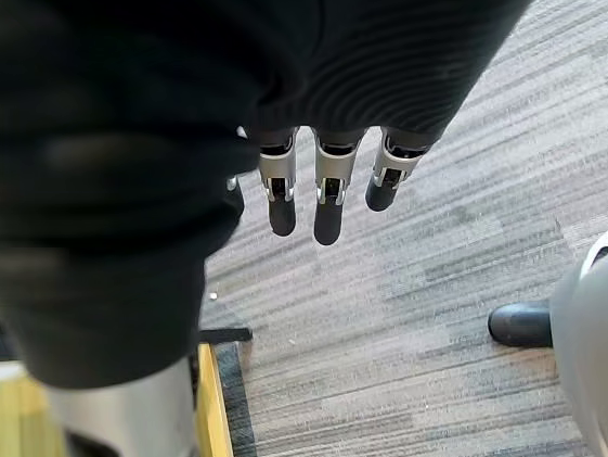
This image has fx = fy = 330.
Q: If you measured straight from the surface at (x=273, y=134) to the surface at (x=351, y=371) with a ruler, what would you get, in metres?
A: 0.550 metres
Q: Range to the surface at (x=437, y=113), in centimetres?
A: 8.5 centimetres
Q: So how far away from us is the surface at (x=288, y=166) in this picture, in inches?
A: 5.3 inches
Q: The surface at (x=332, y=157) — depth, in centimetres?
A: 12.9 centimetres
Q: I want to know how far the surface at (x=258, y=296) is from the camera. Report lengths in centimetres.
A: 66.8 centimetres
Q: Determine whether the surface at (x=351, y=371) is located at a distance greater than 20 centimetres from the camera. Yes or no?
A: yes
